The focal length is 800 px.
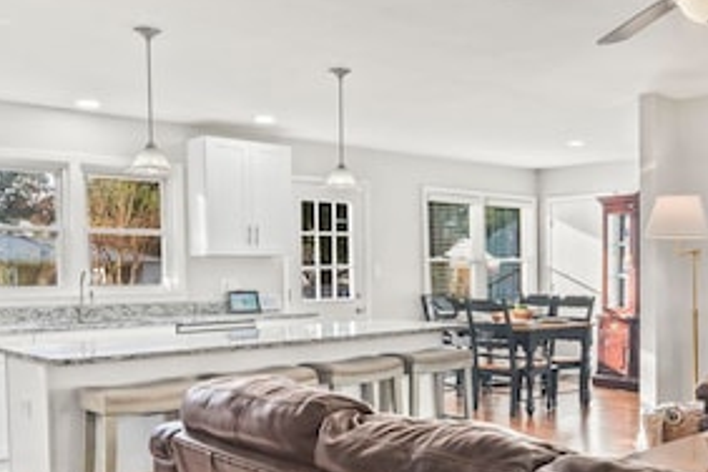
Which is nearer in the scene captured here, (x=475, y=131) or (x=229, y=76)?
(x=229, y=76)

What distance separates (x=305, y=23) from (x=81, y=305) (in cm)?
301

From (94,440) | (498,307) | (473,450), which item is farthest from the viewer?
(498,307)

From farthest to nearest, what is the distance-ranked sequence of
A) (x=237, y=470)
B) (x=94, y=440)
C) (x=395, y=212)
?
1. (x=395, y=212)
2. (x=94, y=440)
3. (x=237, y=470)

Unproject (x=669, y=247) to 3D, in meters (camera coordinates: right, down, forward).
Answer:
(2.19, 0.07, 5.30)

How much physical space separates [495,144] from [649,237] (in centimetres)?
266

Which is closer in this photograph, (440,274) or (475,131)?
(475,131)

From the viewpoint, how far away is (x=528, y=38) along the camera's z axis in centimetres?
407

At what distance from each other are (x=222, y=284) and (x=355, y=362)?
2673mm

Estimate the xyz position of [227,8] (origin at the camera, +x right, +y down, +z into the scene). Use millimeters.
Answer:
(-539, -1002, 3787)

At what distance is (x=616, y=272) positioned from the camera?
314 inches

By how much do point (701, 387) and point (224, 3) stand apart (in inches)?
114

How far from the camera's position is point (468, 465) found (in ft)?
4.17

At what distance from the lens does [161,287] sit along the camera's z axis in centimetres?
636

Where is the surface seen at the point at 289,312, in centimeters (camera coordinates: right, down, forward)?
(-51, 66, 691)

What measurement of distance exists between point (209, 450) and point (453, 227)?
21.7 feet

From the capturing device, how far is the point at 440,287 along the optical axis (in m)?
8.24

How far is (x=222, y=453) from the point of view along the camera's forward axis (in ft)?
6.22

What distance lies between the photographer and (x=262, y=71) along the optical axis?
488 cm

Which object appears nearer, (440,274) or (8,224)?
(8,224)

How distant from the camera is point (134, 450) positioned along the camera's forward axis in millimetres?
3706

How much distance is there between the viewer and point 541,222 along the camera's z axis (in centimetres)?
913

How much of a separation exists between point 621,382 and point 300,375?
4.80 m
